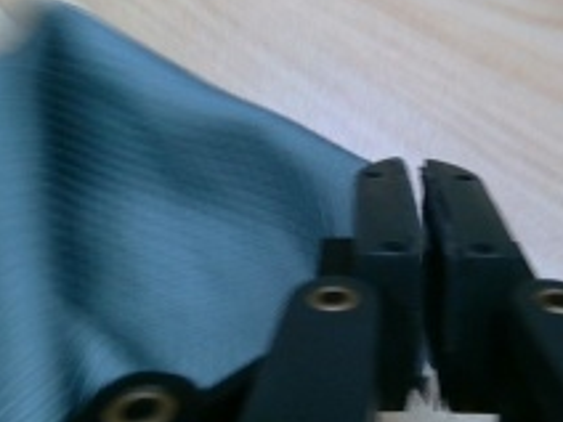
what depth is the cloth located at (73, 272) at
about 15.2 centimetres

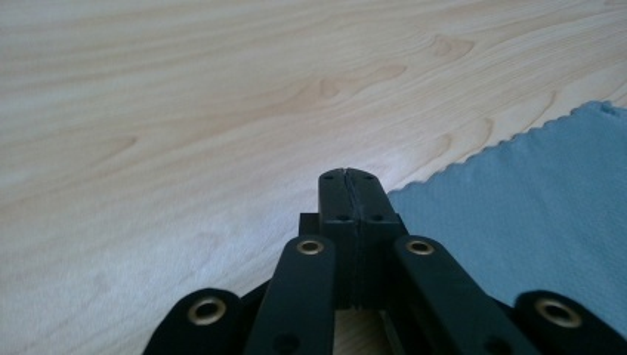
what depth is point (348, 222) at
about 8.5 centimetres

